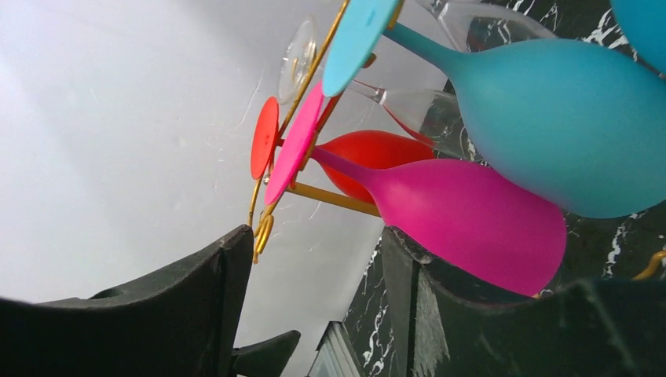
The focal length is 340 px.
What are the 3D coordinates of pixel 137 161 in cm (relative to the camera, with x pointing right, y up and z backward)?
(-32.1, 5.0, -55.4)

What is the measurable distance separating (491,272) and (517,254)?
0.70 inches

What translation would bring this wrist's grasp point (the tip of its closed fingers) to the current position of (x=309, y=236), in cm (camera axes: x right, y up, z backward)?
(-4.2, -7.2, -54.5)

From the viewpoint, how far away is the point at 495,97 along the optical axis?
155 mm

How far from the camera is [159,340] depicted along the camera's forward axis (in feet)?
0.213

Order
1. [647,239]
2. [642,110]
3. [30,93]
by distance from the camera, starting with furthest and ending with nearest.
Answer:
[30,93] > [647,239] > [642,110]

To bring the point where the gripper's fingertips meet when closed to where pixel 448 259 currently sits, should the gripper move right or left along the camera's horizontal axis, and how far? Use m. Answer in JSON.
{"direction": "right", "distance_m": 0.072}

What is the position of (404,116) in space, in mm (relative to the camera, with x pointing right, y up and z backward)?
(64, 68, -308)

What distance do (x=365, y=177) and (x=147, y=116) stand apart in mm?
469

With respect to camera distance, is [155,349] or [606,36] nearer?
[155,349]

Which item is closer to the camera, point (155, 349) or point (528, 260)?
point (155, 349)

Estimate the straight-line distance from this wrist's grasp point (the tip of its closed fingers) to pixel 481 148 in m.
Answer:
0.097

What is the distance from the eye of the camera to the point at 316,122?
18.7 cm

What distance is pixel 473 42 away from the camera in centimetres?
25.7

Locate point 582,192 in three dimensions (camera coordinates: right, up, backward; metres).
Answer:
(0.121, 0.000, -0.164)

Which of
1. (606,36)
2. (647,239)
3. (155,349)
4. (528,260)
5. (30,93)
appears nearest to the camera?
(155,349)

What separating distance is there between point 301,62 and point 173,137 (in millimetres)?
384

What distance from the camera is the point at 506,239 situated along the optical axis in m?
0.186

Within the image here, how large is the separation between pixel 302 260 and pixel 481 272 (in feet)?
1.802

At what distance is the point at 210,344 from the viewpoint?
0.092m

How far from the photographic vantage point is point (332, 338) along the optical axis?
781mm

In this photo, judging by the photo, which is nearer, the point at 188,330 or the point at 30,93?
the point at 188,330

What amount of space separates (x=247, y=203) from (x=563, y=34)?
0.547m

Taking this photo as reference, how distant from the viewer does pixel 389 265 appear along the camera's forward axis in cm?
12.3

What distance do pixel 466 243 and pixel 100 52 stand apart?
560 millimetres

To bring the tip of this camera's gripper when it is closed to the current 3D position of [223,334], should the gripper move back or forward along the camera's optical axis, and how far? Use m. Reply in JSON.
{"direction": "back", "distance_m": 0.046}

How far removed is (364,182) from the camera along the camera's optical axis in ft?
0.674
